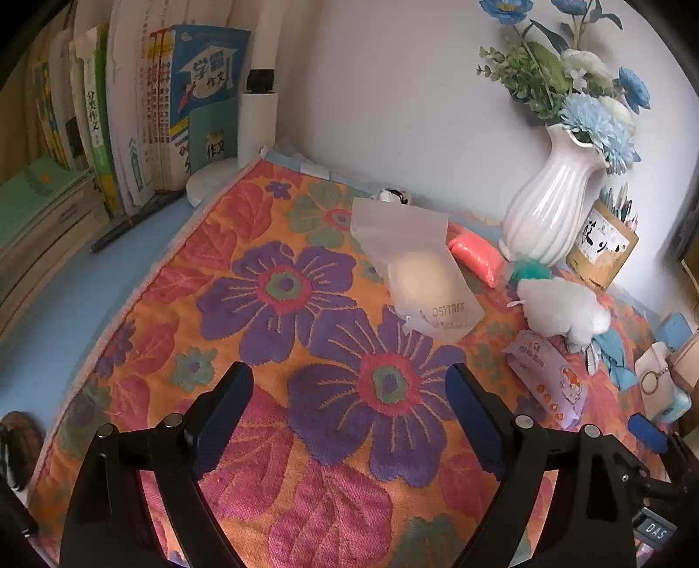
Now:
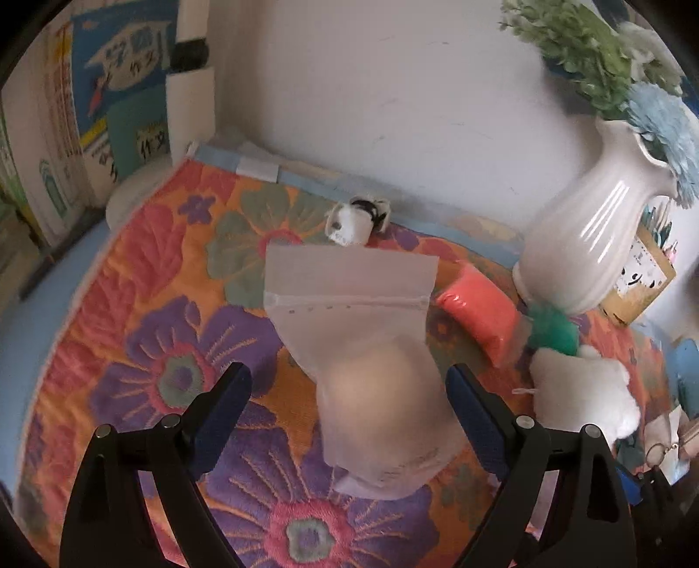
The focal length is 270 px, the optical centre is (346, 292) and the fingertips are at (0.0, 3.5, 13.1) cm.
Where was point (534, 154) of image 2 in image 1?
[507, 159]
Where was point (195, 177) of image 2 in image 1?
[269, 171]
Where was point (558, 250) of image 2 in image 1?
[526, 217]
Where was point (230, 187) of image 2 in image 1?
[299, 179]
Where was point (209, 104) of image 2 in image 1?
[273, 120]
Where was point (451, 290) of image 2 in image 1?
[456, 240]
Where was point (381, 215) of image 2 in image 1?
[405, 200]
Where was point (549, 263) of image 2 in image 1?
[521, 227]
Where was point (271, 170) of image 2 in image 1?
[324, 172]
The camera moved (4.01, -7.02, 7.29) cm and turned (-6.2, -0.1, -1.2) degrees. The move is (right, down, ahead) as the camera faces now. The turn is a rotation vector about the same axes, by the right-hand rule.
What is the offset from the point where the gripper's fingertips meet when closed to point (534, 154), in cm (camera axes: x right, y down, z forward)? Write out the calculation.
Match in image 1: (507, 159)
Lens distortion: too large to triangulate
Depth: about 19.4 cm
Right of the camera: about 18.7 cm
Down from the camera: about -13.8 cm
From the fingertips = (right, down, depth) - fingertips = (18.7, -13.8, 19.4) - (0.0, 3.5, 13.1) = (18.7, -17.3, 6.3) cm
Between the fingers? no
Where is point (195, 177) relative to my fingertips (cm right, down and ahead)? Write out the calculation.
Match in image 1: (269, 171)
Lens distortion: too large to triangulate
Depth: about 17.3 cm
Right of the camera: about -11.8 cm
Down from the camera: about -9.0 cm
From the fingertips = (right, down, depth) - fingertips = (-11.8, -9.0, 17.3) - (0.0, 3.5, 13.1) = (-11.8, -12.5, 4.2) cm
Between the fingers? no
